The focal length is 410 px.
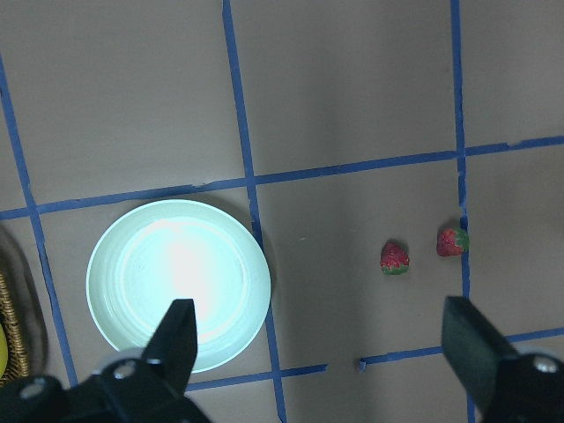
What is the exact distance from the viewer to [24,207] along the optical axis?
1.471 ft

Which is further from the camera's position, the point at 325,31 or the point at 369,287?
the point at 369,287

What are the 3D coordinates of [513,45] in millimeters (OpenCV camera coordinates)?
(246, -181, 449)

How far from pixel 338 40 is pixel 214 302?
12.59 inches

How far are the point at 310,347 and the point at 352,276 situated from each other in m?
0.102

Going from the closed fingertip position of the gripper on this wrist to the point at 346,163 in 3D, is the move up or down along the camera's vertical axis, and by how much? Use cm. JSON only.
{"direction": "up", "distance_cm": 9.1}

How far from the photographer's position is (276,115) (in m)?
0.446

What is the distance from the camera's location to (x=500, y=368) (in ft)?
0.351

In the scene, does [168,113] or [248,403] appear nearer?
[168,113]

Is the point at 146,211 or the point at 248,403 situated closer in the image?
the point at 146,211

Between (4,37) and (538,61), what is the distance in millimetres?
567

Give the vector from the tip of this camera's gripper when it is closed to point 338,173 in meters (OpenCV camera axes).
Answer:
(0.045, -0.080, 0.303)

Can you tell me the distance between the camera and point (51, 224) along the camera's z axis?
17.84 inches

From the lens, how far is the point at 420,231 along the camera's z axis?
480 millimetres

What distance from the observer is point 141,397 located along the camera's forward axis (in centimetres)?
8.6

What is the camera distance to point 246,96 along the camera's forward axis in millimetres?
441

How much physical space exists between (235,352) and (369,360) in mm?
166

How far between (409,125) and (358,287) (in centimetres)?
19.5

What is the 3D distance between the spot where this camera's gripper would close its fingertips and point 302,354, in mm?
366

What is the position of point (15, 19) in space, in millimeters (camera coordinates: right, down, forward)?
(-277, -193, 414)

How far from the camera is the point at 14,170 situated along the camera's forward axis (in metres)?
0.441

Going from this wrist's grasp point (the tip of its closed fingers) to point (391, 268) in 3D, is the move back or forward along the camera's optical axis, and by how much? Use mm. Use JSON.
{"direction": "forward", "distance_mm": 296}

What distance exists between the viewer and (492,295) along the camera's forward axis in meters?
0.500

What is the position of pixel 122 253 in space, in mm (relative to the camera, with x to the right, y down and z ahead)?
(-183, 48, 453)

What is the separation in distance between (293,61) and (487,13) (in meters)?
0.216
